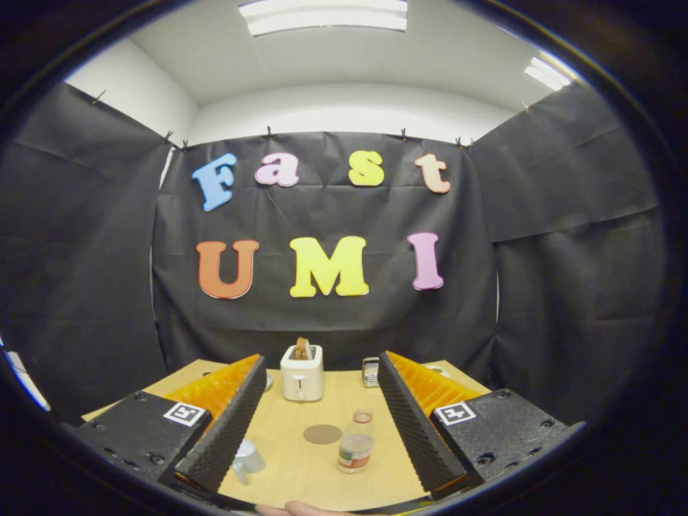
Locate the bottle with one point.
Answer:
(356,444)

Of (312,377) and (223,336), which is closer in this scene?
(312,377)

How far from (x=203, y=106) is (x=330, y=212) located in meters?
1.76

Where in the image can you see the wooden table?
(301, 466)

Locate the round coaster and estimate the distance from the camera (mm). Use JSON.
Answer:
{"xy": [322, 433], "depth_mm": 436}

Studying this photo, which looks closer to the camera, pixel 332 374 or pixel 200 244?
pixel 332 374

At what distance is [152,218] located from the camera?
0.95m

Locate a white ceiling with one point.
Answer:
(357, 57)

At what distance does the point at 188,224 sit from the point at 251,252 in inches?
17.02

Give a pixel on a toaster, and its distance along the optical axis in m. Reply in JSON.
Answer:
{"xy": [301, 373], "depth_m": 0.589}

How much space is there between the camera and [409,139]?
1.25 meters

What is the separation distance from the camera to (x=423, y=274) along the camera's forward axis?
3.437 ft

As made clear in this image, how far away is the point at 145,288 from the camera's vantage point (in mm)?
860

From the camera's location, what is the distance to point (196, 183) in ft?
3.58

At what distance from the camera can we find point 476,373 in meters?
0.99

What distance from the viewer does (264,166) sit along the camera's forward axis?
1.13 m

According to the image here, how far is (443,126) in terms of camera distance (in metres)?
1.35

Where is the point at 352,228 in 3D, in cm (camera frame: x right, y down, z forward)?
(4.0, -16.0, 109.4)

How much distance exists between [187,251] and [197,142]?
1.00m

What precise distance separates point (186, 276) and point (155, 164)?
2.729 ft

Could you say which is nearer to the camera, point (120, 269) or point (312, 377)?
point (312, 377)

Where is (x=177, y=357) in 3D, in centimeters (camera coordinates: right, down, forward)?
(-85.1, 58.8, 88.4)

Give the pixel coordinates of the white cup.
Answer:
(248, 458)
